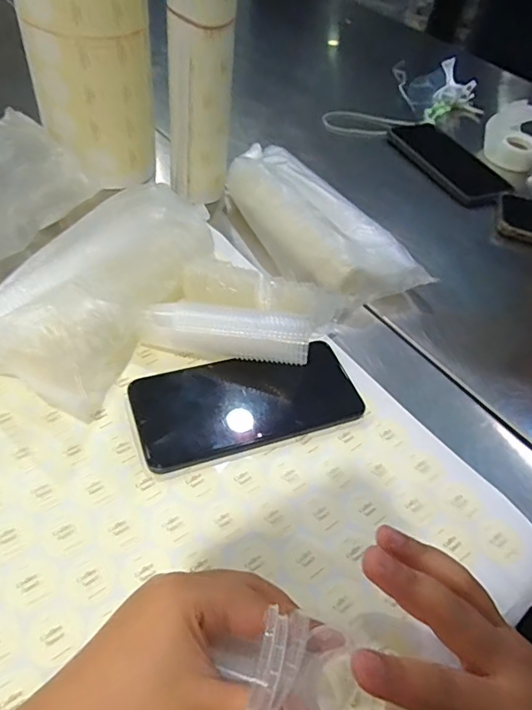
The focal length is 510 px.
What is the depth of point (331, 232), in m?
0.456
